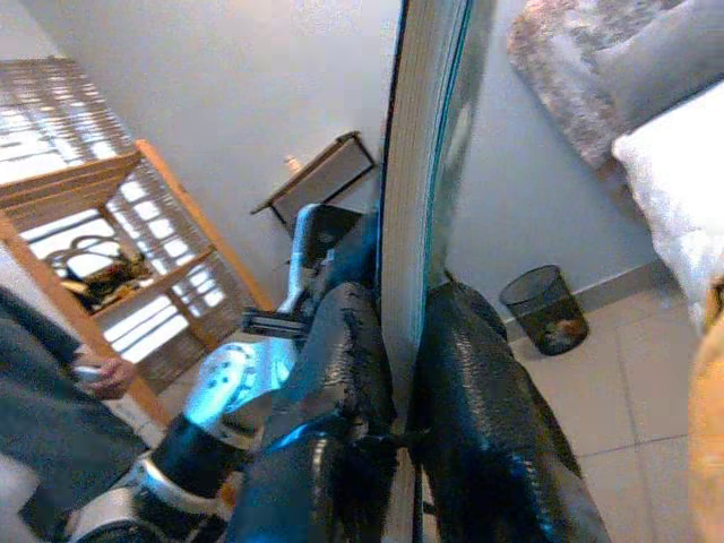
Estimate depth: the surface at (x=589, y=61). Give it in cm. About 129.8 cm.
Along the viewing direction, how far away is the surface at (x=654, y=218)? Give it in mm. About 895 mm.
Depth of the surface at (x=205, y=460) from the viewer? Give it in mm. About 306 mm.
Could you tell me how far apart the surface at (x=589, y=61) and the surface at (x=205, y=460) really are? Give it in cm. About 144.3 cm.
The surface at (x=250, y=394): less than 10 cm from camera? No.
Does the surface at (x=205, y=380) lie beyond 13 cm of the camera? Yes.
